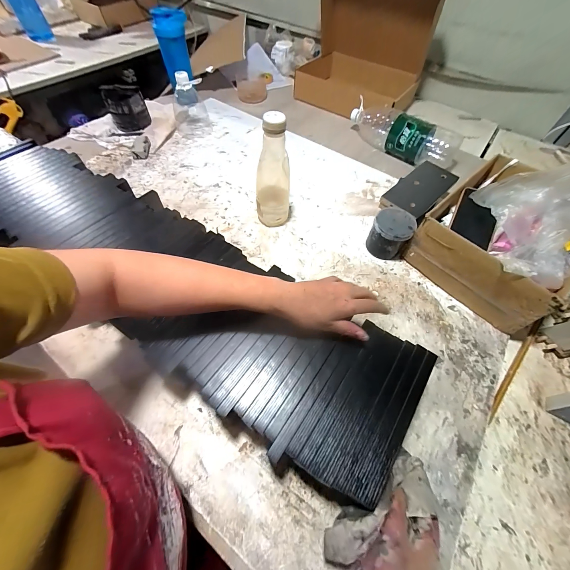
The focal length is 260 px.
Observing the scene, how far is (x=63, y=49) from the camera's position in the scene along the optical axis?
4.068 ft

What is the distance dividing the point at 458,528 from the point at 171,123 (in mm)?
1105

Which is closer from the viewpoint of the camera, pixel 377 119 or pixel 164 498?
pixel 164 498

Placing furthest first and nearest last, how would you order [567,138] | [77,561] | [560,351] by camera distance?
[567,138] > [560,351] > [77,561]

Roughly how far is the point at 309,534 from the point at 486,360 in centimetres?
40.3

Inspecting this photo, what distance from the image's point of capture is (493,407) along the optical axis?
0.427 m

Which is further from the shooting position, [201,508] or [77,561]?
[201,508]

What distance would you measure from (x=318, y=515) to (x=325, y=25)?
135.9 cm

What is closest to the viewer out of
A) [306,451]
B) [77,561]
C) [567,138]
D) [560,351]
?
[77,561]

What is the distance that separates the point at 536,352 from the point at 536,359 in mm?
13

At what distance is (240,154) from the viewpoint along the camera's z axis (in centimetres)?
76.7

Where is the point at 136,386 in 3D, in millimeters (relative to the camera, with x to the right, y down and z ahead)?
(-231, 159, 405)

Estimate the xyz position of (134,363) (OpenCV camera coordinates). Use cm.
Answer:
(-24.6, 12.9, 42.5)

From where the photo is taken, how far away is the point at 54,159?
0.570 m

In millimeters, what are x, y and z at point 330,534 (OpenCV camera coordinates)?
(49, 267, 277)

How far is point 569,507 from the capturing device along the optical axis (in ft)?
1.231

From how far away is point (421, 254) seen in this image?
1.744ft

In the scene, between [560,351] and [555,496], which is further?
[560,351]

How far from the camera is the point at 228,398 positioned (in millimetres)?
321

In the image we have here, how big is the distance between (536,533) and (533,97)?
3.875 ft

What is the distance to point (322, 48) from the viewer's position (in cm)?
100.8

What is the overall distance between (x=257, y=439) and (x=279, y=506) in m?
0.082

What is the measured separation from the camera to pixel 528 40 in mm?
841
